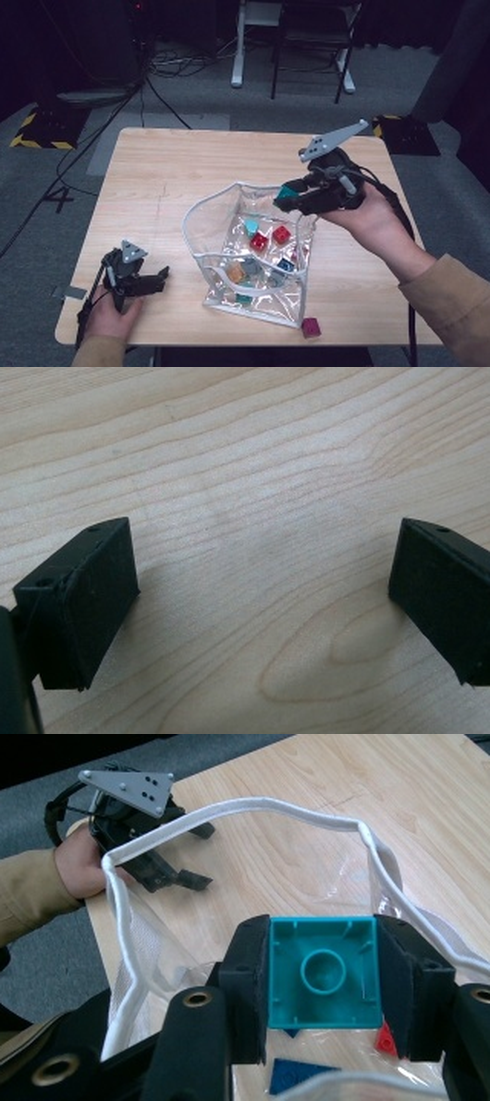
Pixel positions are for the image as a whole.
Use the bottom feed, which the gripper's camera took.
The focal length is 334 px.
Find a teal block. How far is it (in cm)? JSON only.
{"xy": [322, 973], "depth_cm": 9.6}
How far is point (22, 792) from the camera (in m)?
1.37
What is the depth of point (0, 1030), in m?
0.46
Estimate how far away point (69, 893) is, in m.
0.38
